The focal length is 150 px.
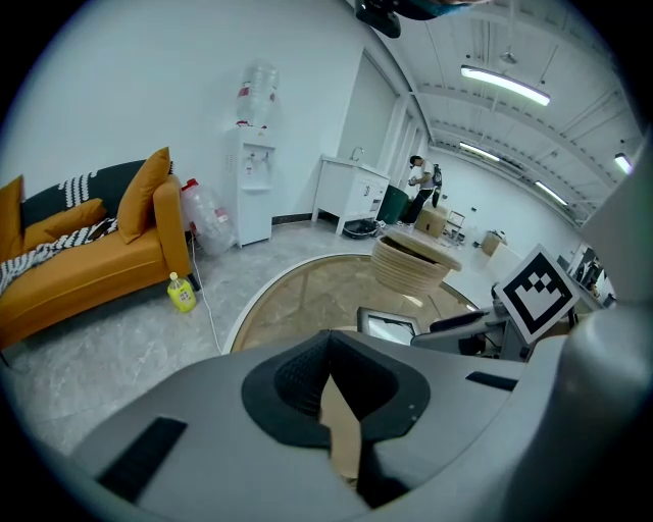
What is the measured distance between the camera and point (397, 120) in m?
2.339

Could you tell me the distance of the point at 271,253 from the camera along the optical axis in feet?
3.849

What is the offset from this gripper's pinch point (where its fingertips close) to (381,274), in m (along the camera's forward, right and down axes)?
(0.228, 0.113, -0.013)

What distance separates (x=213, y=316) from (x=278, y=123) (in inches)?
59.76

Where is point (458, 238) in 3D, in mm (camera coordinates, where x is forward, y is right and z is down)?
(3714, 3837, -557)

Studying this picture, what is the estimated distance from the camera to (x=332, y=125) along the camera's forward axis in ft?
4.753

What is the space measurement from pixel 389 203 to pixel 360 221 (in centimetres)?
91.0

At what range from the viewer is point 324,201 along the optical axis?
1.812 m

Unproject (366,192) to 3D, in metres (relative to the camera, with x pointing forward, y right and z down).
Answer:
(1.800, 0.485, -0.806)

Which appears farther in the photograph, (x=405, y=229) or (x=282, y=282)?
(x=405, y=229)

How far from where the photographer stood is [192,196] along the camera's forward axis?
29.42 inches

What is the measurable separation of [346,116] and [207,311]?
2.485 m

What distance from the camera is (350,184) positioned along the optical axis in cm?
153.2

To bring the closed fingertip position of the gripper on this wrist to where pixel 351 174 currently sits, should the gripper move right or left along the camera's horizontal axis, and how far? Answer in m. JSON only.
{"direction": "right", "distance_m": 0.240}

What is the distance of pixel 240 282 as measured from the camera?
32.99 inches

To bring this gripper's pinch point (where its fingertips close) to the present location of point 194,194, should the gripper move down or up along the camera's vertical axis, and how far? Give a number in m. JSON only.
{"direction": "up", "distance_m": 0.450}

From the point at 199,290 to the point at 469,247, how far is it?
560.2 cm

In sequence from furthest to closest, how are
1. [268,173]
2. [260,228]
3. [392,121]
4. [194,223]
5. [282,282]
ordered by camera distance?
[392,121] → [260,228] → [268,173] → [194,223] → [282,282]

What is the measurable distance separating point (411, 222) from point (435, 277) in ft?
11.259

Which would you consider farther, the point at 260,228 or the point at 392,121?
the point at 392,121

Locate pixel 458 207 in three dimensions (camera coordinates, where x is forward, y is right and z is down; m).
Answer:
(4.233, 4.498, -1.708)

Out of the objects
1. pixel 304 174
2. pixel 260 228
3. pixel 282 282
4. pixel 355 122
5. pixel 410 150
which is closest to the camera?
pixel 282 282

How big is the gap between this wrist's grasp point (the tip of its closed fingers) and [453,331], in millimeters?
138

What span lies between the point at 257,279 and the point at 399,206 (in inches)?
101.95

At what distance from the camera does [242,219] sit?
1026mm

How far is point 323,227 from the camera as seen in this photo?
1.902m

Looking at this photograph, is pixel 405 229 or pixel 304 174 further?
pixel 405 229
